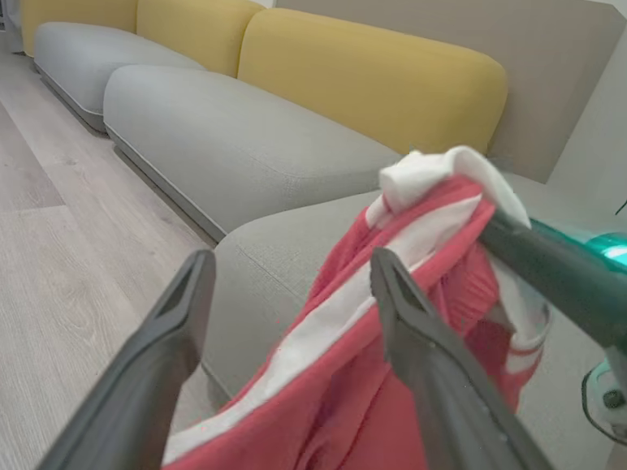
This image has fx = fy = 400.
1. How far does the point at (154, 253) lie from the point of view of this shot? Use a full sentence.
From where the picture was taken, the point at (154, 253) is about 1.07 metres away.
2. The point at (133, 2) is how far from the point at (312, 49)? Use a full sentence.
The straight-line distance between the point at (312, 49) and the point at (133, 2) is 1.61 metres.
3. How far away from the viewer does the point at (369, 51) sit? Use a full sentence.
The z-distance from the camera to the point at (369, 51) is 1.31 metres.
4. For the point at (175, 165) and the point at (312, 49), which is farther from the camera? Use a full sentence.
Seen from the camera, of the point at (175, 165) and the point at (312, 49) the further one is the point at (312, 49).
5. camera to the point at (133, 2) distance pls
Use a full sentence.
The point at (133, 2) has a depth from the camera of 2.36 metres.
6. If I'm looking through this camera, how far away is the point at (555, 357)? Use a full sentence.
The camera sees the point at (555, 357) at a depth of 0.48 metres.
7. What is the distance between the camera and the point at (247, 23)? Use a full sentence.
The point at (247, 23) appears at a camera distance of 1.77 metres.
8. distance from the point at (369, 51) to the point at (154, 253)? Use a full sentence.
The point at (369, 51) and the point at (154, 253) sit about 0.94 metres from each other.
